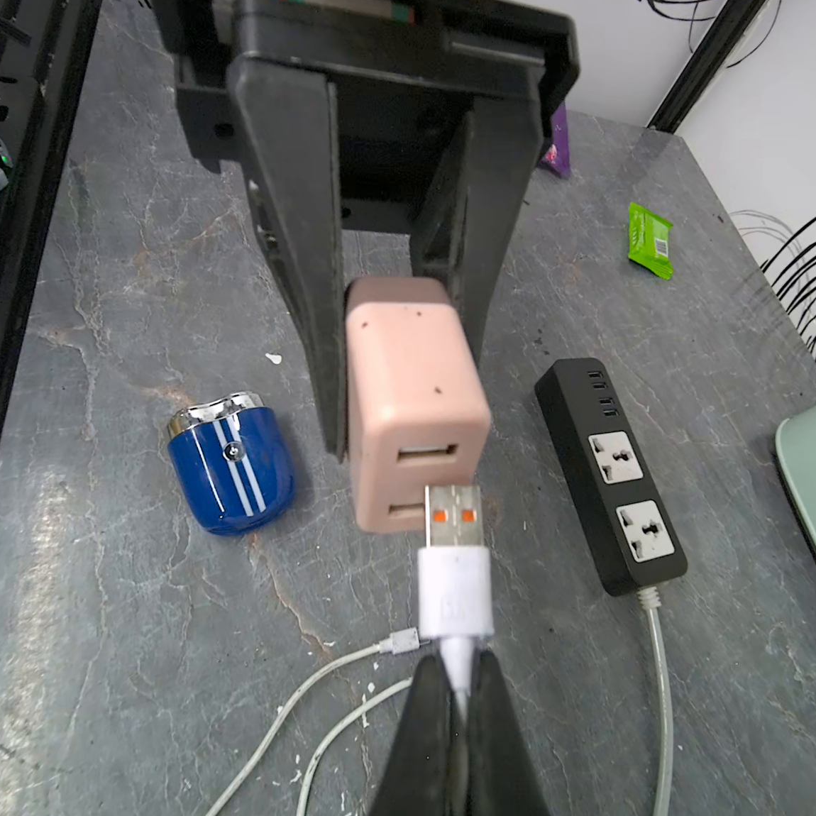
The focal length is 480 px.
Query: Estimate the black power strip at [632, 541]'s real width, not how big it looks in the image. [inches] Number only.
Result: 2.2
